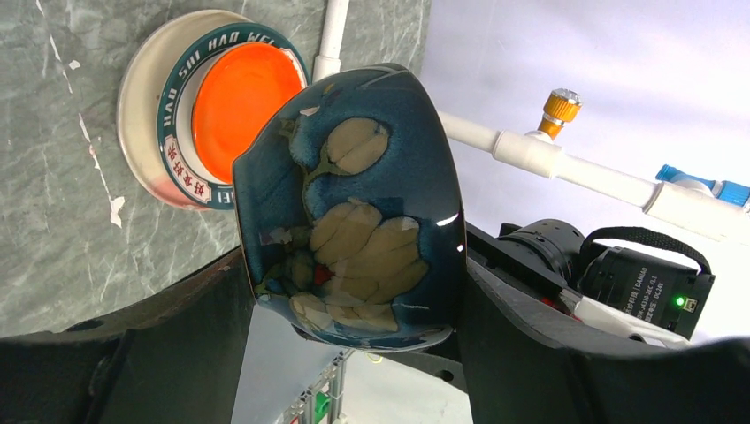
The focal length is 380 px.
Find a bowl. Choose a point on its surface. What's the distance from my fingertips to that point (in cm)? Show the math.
Where the fingertips would meet: at (358, 259), depth ≈ 14.9 cm
Bowl: at (348, 193), depth ≈ 11.2 cm
Forward = object depth - fingertip depth = 11.2 - 14.9 = -3.7 cm
Right of the fingertips ≈ -0.2 cm
Down from the fingertips ≈ -2.3 cm
Straight-line distance = √(forward² + right² + down²) = √((-3.7)² + (-0.2)² + (-2.3)²) = 4.4 cm
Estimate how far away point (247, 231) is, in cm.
12.4
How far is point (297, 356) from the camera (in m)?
0.796
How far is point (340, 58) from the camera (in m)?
0.544
